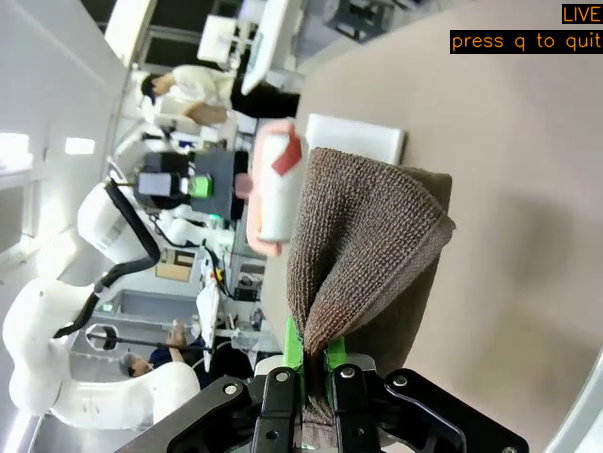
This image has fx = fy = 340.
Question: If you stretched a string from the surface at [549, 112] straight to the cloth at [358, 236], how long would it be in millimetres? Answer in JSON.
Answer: {"value_mm": 203}

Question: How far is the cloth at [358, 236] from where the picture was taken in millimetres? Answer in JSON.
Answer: {"value_mm": 120}

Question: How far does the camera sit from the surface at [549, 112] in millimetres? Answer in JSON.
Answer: {"value_mm": 198}

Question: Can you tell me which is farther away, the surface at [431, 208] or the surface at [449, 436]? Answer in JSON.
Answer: {"value": "surface at [431, 208]"}

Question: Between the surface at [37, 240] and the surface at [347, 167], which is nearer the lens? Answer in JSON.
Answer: {"value": "surface at [347, 167]"}

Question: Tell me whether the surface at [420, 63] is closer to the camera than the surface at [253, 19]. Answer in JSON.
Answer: {"value": true}

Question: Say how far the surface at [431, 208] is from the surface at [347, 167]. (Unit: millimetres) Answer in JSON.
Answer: {"value_mm": 33}

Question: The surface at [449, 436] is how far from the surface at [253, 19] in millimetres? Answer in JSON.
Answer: {"value_mm": 4964}

